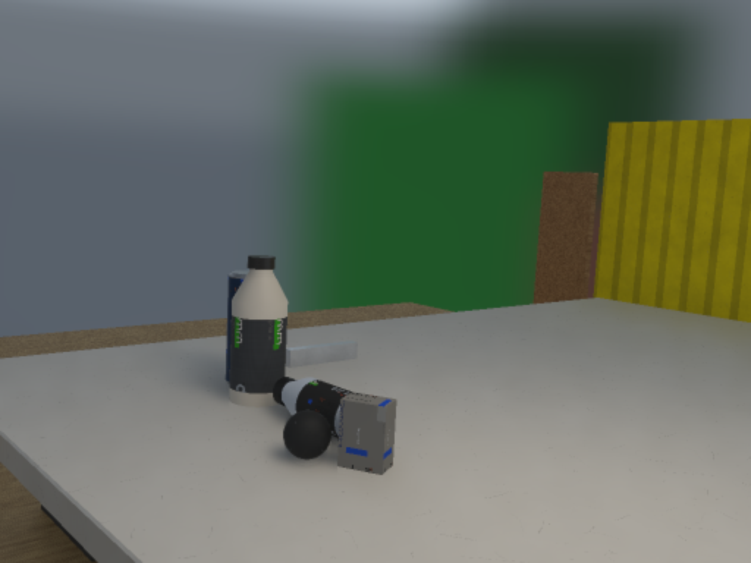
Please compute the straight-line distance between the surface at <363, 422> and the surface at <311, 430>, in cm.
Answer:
roughly 4.6 cm
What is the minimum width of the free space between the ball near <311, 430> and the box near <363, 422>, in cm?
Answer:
roughly 1.1 cm
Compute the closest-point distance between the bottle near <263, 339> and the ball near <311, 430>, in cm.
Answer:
roughly 13.7 cm
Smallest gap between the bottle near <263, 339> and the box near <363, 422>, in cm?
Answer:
roughly 17.0 cm
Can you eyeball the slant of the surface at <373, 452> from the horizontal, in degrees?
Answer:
roughly 90°
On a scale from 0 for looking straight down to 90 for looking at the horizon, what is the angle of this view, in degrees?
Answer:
roughly 83°
